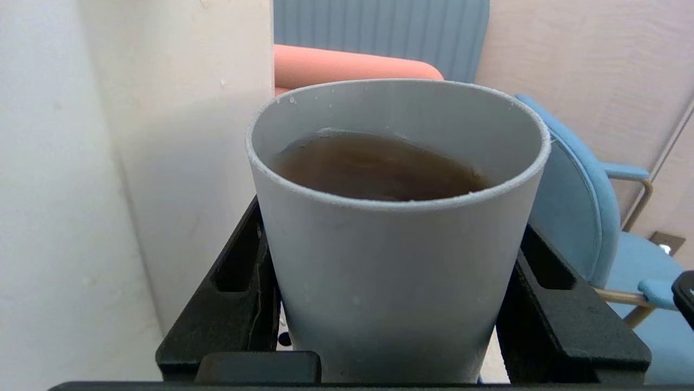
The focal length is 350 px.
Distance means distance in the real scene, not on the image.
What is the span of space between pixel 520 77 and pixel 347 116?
1.062 meters

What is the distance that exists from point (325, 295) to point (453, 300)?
25 millimetres

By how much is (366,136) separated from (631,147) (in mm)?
1241

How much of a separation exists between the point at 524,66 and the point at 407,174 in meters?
1.053

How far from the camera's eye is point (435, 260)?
0.062 metres

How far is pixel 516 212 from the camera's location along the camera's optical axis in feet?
0.210

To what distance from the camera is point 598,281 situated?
0.561 m

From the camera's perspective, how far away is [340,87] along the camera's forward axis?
0.104m

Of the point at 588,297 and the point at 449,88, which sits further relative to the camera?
the point at 449,88

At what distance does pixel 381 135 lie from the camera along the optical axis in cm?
11.5

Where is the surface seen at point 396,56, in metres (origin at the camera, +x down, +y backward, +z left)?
(-0.404, -1.013, -0.140)

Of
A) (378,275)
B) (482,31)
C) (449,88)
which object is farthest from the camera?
(482,31)

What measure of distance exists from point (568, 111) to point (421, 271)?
3.838 feet

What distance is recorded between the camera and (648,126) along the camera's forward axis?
99.7cm

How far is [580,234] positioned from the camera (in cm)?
54.9

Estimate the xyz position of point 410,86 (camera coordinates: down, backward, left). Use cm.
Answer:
(-3.4, -10.9, -1.9)

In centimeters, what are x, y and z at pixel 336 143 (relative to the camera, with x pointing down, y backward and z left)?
(-1.7, -10.8, 0.3)

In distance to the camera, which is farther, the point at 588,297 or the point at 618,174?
the point at 618,174

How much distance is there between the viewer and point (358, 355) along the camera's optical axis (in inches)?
2.97

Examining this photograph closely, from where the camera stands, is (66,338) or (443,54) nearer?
(66,338)

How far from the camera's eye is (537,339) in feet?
0.228

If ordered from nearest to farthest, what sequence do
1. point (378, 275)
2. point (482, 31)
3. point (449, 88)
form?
point (378, 275) < point (449, 88) < point (482, 31)

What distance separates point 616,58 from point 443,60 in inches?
17.60
